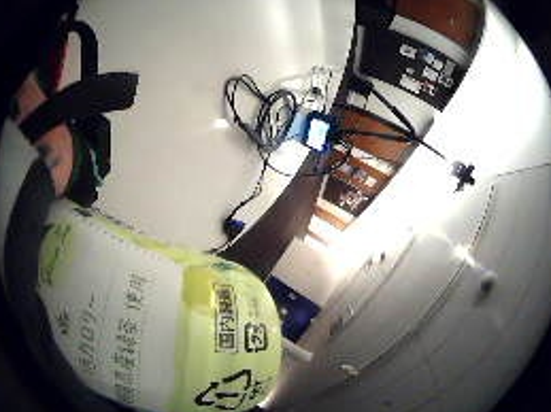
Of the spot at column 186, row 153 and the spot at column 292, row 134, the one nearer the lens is the spot at column 186, row 153.
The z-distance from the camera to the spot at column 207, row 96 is 7 in.
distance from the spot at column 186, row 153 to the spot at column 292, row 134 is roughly 10 in
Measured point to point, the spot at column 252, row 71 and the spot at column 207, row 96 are 3 in apart.
